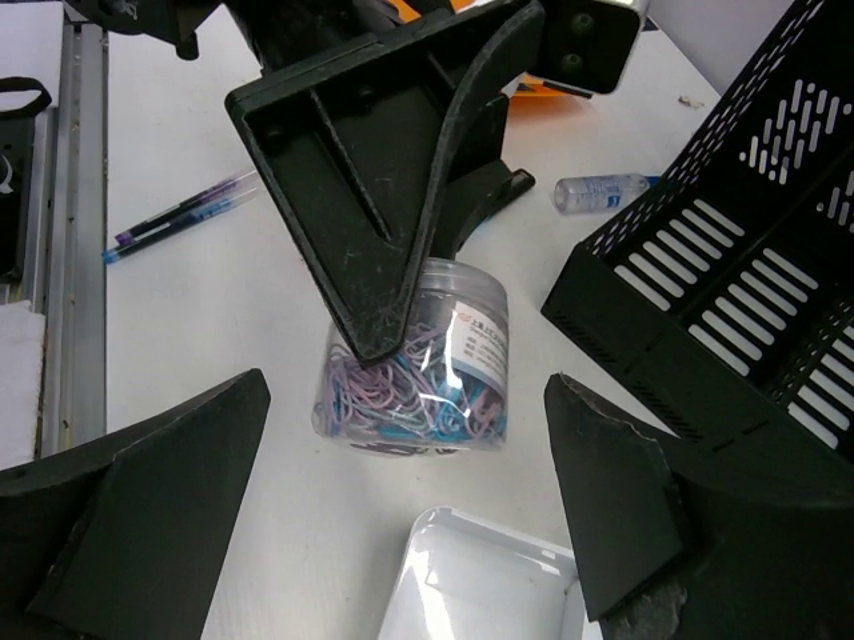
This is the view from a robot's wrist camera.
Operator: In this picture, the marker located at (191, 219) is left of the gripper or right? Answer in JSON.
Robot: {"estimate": "left"}
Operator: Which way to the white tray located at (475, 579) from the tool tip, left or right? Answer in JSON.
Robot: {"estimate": "right"}
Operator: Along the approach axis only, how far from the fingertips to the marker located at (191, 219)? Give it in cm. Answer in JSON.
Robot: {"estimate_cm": 27}
